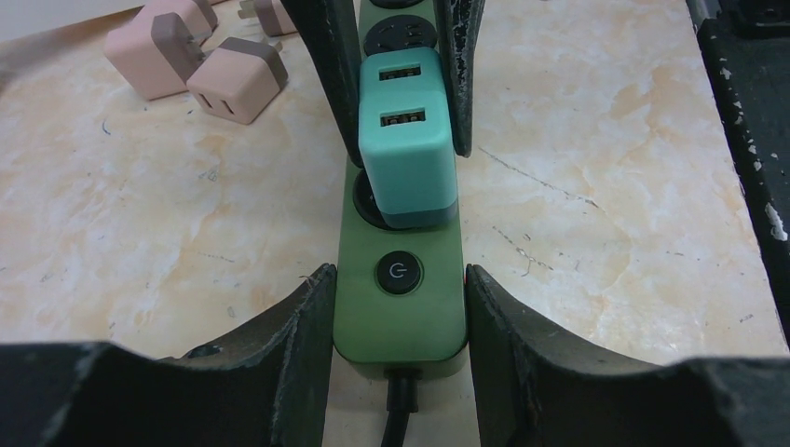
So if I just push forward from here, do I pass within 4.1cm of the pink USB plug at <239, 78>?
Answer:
No.
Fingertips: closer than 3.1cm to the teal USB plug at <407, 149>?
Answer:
No.
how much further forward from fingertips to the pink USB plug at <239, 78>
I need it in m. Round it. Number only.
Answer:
0.13
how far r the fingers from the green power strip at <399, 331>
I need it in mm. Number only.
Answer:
25
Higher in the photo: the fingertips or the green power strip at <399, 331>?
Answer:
The fingertips.
